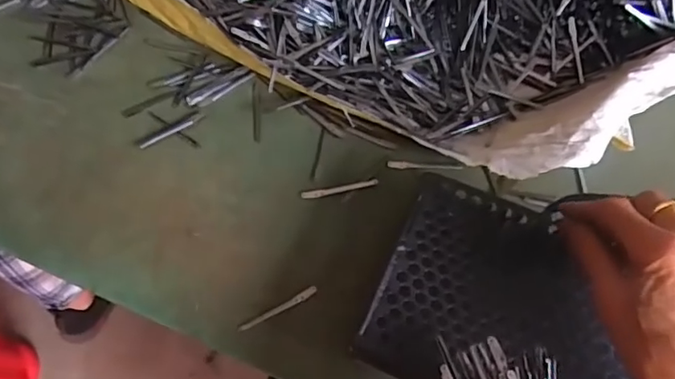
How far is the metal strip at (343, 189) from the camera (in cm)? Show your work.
Edge pixels: (300, 196), (378, 182)
Actual size ~ 6.9 cm
Size in pixels = sqrt((378 - 300)**2 + (196 - 182)**2) = 79 px
Focal length ~ 560 px
Distance from the camera = focal length * actual size / size in pixels = 560 * 6.9 / 79 = 48.9 cm
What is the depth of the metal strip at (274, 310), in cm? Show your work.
Edge pixels: (240, 331), (317, 288)
Actual size ~ 7.0 cm
Size in pixels = sqrt((317 - 240)**2 + (331 - 288)**2) = 88 px
Distance from the camera = focal length * actual size / size in pixels = 560 * 7.0 / 88 = 44.5 cm
